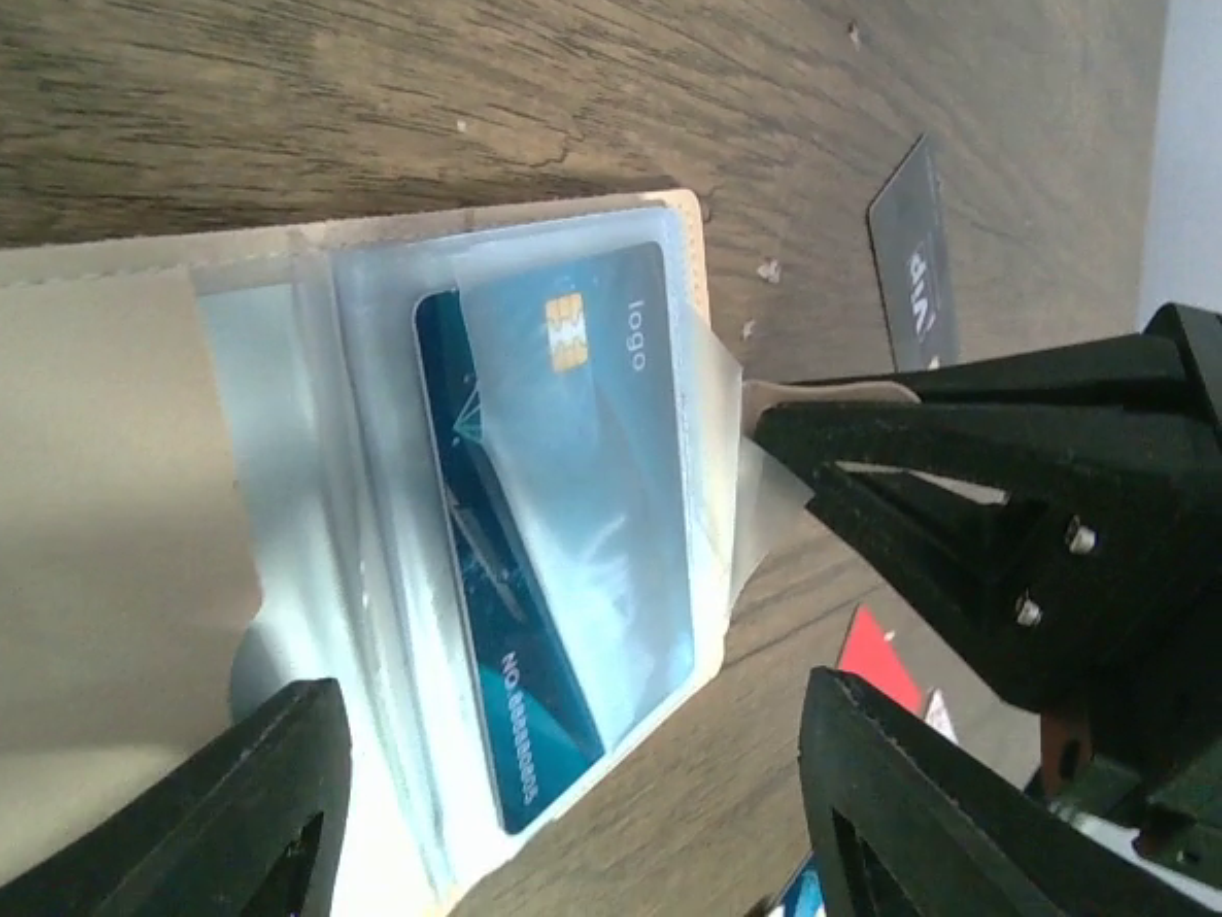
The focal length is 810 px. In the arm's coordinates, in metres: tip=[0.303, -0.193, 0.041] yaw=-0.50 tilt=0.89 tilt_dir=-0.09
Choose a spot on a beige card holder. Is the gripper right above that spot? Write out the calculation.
Beige card holder: at (83, 592)
Spot straight below the gripper: (436, 666)
Offset right in the picture ≈ -0.042 m
Offset up in the picture ≈ 0.020 m
Picture right, in the arm's axes = (cos(yaw), sin(yaw)) = (cos(-0.50), sin(-0.50)) = (0.878, -0.479)
Picture up, in the arm's axes = (-sin(yaw), cos(yaw)) = (0.479, 0.878)
Move = offset right × picture right + offset up × picture up = -0.042 × (0.878, -0.479) + 0.020 × (0.479, 0.878) = (-0.027, 0.038) m
New position = tip + move = (0.303, -0.193) + (-0.027, 0.038) = (0.276, -0.155) m
Distance to move = √((-0.027)² + 0.038²) = 0.047 m
Lined up (within 0.02 m)? 0.047 ≥ 0.02, so no
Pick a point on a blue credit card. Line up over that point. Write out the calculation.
Blue credit card: at (578, 613)
Spot straight below the gripper: (436, 666)
Offset right in the picture ≈ 0.027 m
Offset up in the picture ≈ 0.001 m
Picture right, in the arm's axes = (cos(yaw), sin(yaw)) = (cos(-0.50), sin(-0.50)) = (0.878, -0.479)
Picture up, in the arm's axes = (-sin(yaw), cos(yaw)) = (0.479, 0.878)
Move = offset right × picture right + offset up × picture up = 0.027 × (0.878, -0.479) + 0.001 × (0.479, 0.878) = (0.024, -0.012) m
New position = tip + move = (0.303, -0.193) + (0.024, -0.012) = (0.327, -0.205) m
Distance to move = √(0.024² + (-0.012)²) = 0.027 m
Already lined up (within 0.02 m)? 0.027 ≥ 0.02, so no
